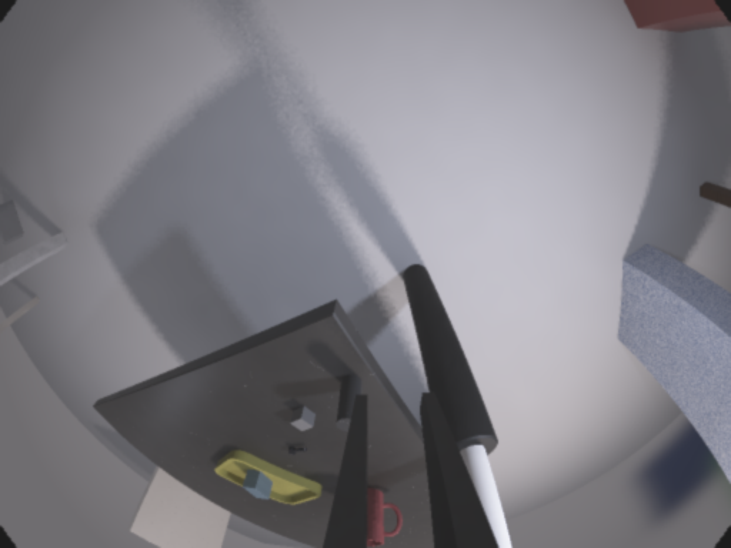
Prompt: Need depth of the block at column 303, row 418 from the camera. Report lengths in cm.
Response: roughly 30.0 cm

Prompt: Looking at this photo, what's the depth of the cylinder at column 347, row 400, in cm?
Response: roughly 25.6 cm

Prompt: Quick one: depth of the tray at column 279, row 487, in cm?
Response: roughly 44.3 cm

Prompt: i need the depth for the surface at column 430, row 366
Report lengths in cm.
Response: roughly 49.7 cm

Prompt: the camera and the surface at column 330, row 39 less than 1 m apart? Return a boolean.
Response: true

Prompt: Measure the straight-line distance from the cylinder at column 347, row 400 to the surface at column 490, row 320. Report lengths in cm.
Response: roughly 90.3 cm

